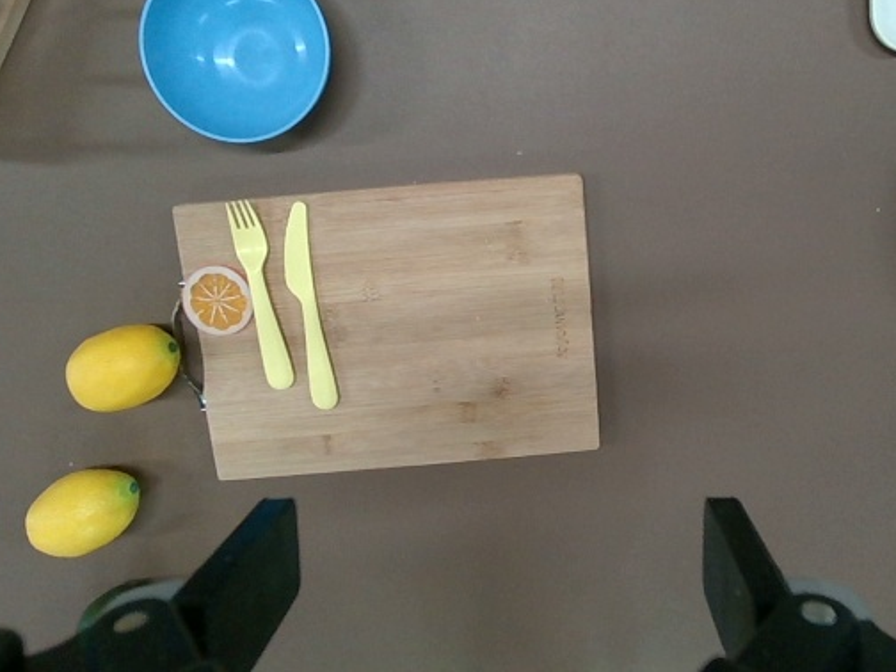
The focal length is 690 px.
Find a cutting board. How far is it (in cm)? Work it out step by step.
Position in the image: (456, 294)
Endpoints: (200, 342), (589, 311)
Size in the image = sqrt((589 - 200)^2 + (342 - 311)^2) = 390 px
Real size ≈ 32.5 cm
Depth = focal length * real size / size in the image = 690 * 32.5 / 390 = 57.5 cm
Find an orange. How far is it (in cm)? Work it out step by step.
Position in the image: (214, 297)
Endpoints: (216, 267), (216, 335)
Size in the image = 335 - 267 = 68 px
Real size ≈ 5.6 cm
Depth = focal length * real size / size in the image = 690 * 5.6 / 68 = 56.8 cm
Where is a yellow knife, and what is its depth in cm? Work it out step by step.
Position in the image: (297, 249)
Endpoints: (290, 210), (324, 409)
Size in the image = sqrt((324 - 290)^2 + (409 - 210)^2) = 202 px
Real size ≈ 16.9 cm
Depth = focal length * real size / size in the image = 690 * 16.9 / 202 = 57.7 cm
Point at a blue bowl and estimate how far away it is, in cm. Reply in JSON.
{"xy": [233, 41], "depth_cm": 53.3}
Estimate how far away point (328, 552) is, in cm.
61.5
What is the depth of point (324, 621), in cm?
62.6
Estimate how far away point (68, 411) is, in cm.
58.7
